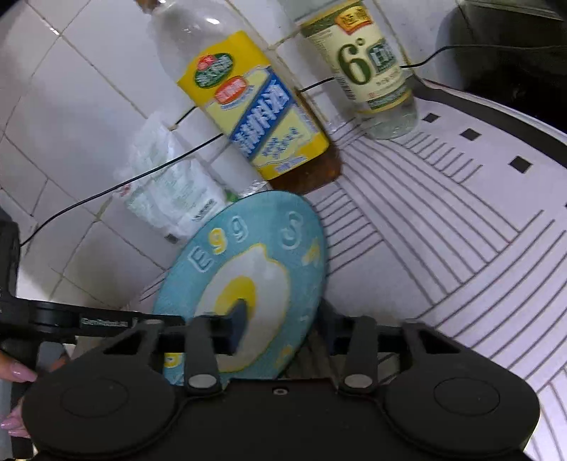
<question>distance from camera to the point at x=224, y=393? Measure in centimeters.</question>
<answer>Depth: 5.4 cm.</answer>
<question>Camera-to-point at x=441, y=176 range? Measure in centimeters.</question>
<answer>Looks like 16.6 cm.</answer>
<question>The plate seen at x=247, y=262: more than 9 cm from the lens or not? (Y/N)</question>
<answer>Y</answer>
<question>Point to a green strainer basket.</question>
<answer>I can't find the green strainer basket in this picture.</answer>
